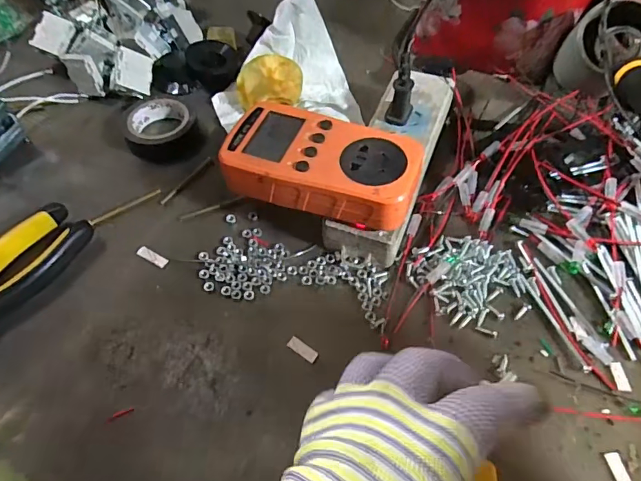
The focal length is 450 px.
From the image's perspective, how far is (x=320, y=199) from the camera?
0.286 meters

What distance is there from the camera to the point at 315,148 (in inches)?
11.46

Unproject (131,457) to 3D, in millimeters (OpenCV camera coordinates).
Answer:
(-105, 122, 251)

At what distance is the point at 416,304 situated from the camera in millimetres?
299

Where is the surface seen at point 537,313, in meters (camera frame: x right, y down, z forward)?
(0.145, 0.049, 0.299)

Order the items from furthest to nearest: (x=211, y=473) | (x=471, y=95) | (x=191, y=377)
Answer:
(x=471, y=95)
(x=191, y=377)
(x=211, y=473)

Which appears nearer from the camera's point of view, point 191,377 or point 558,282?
point 191,377

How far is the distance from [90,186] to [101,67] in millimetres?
121

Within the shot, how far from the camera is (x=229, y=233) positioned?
33.6 cm

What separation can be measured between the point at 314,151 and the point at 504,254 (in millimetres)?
154

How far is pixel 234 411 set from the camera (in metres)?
0.266

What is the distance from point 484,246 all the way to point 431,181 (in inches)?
2.76

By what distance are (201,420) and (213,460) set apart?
0.078 ft

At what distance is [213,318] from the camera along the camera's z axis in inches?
11.68

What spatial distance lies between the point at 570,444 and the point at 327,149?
0.225 meters

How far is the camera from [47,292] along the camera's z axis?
0.978 feet

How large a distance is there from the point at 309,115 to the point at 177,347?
0.582 ft

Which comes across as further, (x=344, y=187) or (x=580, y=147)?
(x=580, y=147)

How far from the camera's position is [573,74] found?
397 millimetres

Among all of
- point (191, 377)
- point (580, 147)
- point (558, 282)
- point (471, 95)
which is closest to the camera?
point (191, 377)

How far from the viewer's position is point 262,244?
329 millimetres

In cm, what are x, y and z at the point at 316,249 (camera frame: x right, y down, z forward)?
(-0.3, 0.6, 32.6)

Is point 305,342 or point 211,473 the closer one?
point 211,473
